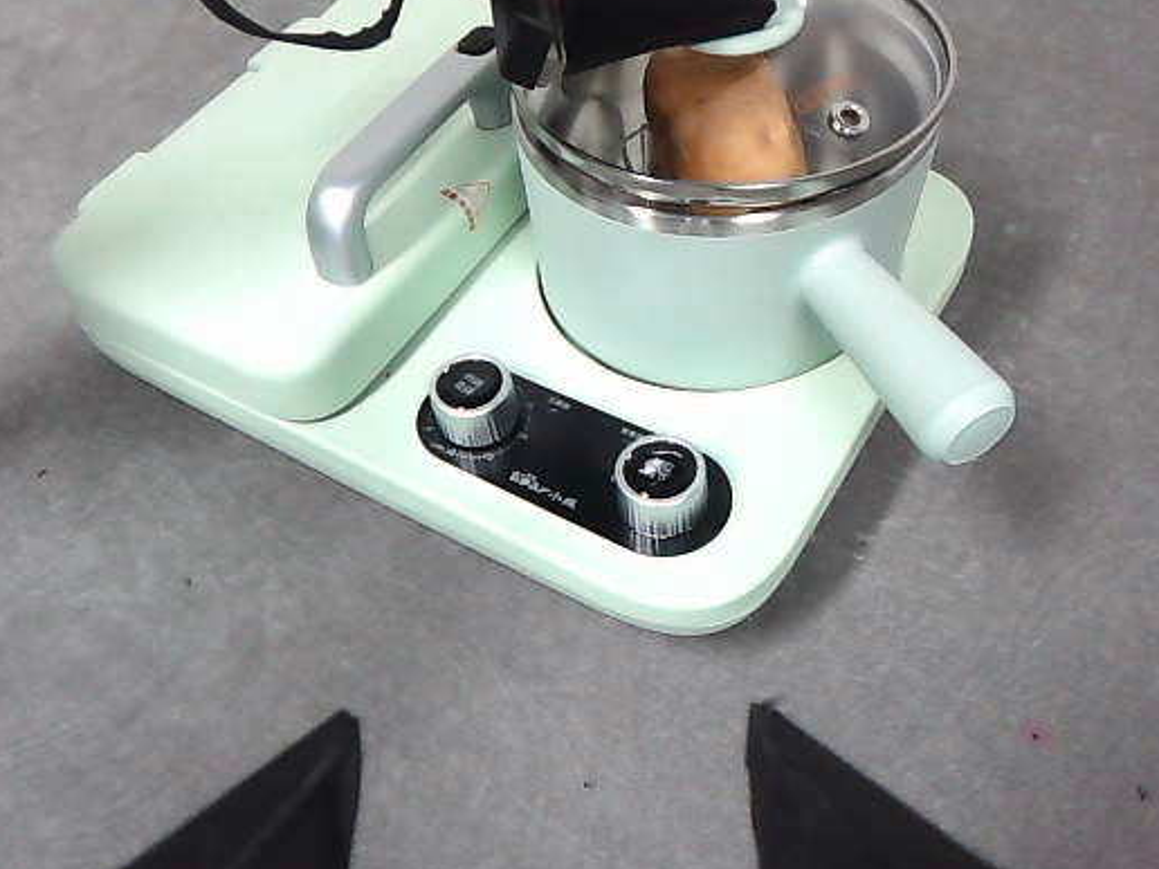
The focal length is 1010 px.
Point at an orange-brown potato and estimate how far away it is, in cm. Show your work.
Position in the image: (717, 111)
Opposite edges: (648, 114), (791, 114)
Apparent size = 791 − 648 = 143 px
True size ≈ 5.2 cm
Distance from the camera = focal length × true size ÷ apparent size = 1010 × 5.2 ÷ 143 = 36.7 cm
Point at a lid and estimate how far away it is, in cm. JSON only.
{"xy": [868, 66], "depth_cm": 37.6}
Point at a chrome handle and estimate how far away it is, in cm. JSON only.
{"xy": [463, 77], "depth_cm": 41.5}
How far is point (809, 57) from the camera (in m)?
0.390
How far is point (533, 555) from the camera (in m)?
0.368
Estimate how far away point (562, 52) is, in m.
0.343
